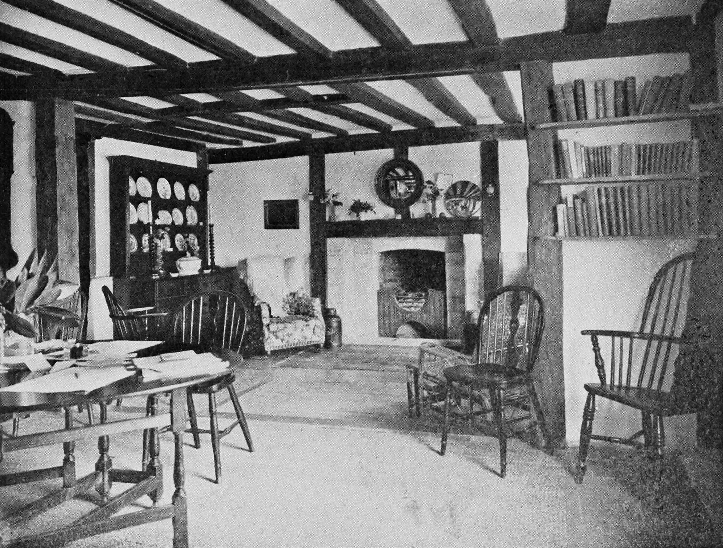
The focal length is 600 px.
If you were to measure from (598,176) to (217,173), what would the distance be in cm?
608

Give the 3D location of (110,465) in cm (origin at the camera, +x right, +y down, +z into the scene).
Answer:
(-120, 91, 285)

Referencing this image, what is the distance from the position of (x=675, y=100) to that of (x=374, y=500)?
2.60 metres

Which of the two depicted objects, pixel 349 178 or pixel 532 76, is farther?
pixel 349 178

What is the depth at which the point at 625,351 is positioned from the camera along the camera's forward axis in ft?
11.2

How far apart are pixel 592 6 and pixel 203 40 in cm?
234

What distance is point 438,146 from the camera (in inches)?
286

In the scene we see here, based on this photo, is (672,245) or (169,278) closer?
(672,245)

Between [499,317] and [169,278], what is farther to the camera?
[169,278]

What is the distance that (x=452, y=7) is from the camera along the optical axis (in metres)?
3.41

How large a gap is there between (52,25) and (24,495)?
9.21ft

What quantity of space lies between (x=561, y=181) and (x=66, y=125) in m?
3.92

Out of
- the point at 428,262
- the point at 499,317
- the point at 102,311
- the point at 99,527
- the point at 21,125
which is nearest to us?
the point at 99,527

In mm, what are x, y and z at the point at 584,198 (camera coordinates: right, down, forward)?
(1279, -435, 3430)

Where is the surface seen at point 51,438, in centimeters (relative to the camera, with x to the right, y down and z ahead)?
(-107, 57, 207)

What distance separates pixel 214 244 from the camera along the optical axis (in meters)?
8.30

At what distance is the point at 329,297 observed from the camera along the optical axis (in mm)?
7797

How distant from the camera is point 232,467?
327cm

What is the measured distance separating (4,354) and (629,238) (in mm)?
3058

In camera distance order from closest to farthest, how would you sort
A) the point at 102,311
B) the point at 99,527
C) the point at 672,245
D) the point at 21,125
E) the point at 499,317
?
1. the point at 99,527
2. the point at 672,245
3. the point at 499,317
4. the point at 21,125
5. the point at 102,311

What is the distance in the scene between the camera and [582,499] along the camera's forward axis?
2746 millimetres

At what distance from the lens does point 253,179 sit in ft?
26.7

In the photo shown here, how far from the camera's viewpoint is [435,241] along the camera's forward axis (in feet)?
24.3
